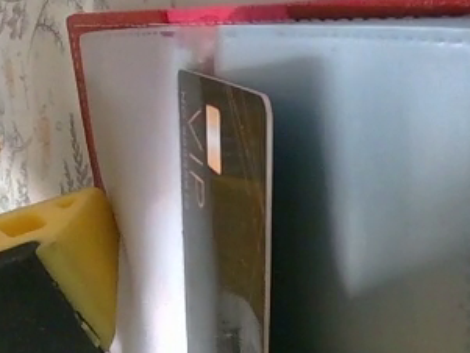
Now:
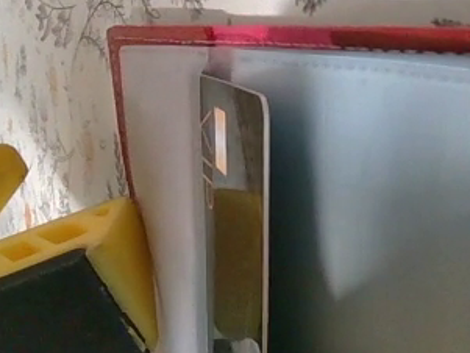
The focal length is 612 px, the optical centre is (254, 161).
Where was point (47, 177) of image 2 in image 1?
[5, 169]
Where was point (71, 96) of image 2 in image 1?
[27, 84]
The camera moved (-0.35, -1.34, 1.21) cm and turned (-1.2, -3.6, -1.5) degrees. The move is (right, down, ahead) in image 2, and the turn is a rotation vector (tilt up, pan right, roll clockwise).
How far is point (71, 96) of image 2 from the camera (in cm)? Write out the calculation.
Match in image 1: (27, 84)
Lens distortion: small
With the camera's turn undone = (27, 84) rotated by (1.2, 3.6, 1.5) degrees = (71, 67)
Shift in y = 67 - 96 = -29 px
Pixels from centre = 67 - 161 = -94 px
Depth = (focal length * move down - pixels from centre * move ahead) / shift = (612 * (-1.34) - (-94) * 1.21) / (-29) = (-820.08 - (-113.74)) / (-29) = -706.34 / (-29) = 24.4 cm
